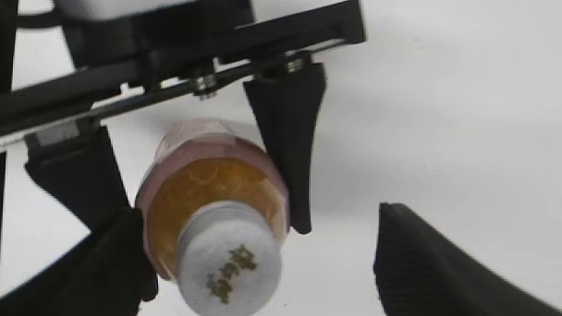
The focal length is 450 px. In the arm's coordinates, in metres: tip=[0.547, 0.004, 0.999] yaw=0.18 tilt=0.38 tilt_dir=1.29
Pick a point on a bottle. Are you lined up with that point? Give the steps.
Bottle: pixel (213, 195)
Spot straight below the gripper: (260, 235)
Offset right in the image ≈ -0.010 m
Offset up in the image ≈ 0.005 m
Image right, in the arm's axes = (cos(yaw), sin(yaw)) = (cos(0.18), sin(0.18)) = (0.984, 0.179)
Image up, in the arm's axes = (-sin(yaw), cos(yaw)) = (-0.179, 0.984)
Move = offset right × image right + offset up × image up = -0.010 × (0.984, 0.179) + 0.005 × (-0.179, 0.984) = (-0.011, 0.003) m
Target = tip + move = (0.547, 0.004) + (-0.011, 0.003) = (0.536, 0.007) m
Distance to move = √((-0.011)² + 0.003²) = 0.011 m
Lined up (within 0.02 m)? 0.011 < 0.02, so yes
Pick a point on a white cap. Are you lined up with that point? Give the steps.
White cap: pixel (227, 254)
Spot straight below the gripper: (260, 235)
Offset right in the image ≈ -0.009 m
Offset up in the image ≈ -0.004 m
Image right, in the arm's axes = (cos(yaw), sin(yaw)) = (cos(0.18), sin(0.18)) = (0.984, 0.179)
Image up, in the arm's axes = (-sin(yaw), cos(yaw)) = (-0.179, 0.984)
Move = offset right × image right + offset up × image up = -0.009 × (0.984, 0.179) + (-0.004) × (-0.179, 0.984) = (-0.008, -0.006) m
Target = tip + move = (0.547, 0.004) + (-0.008, -0.006) = (0.539, -0.002) m
Distance to move = √((-0.008)² + (-0.006)²) = 0.010 m
Lined up (within 0.02 m)? 0.010 < 0.02, so yes
